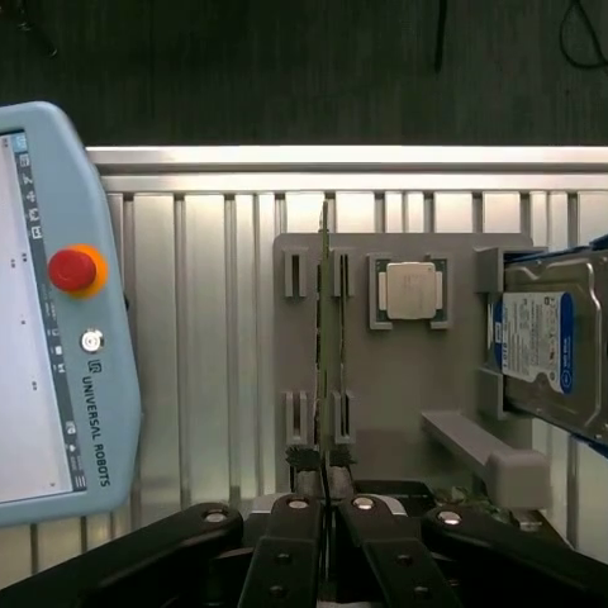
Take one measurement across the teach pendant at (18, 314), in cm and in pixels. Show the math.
Actual span ≈ 30.1 cm
Edges: (18, 104), (18, 523)
Span in pixels = 523 − 104 = 419 px
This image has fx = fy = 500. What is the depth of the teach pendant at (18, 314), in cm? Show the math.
Distance from the camera = focal length × actual span ÷ span in pixels = 500 × 30.1 ÷ 419 = 35.9 cm
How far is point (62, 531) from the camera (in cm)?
39.6
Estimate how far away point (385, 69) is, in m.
1.249
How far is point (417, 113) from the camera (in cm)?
125.3
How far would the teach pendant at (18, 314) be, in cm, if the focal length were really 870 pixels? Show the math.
Distance from the camera = focal length × actual span ÷ span in pixels = 870 × 30.1 ÷ 419 = 62.5 cm
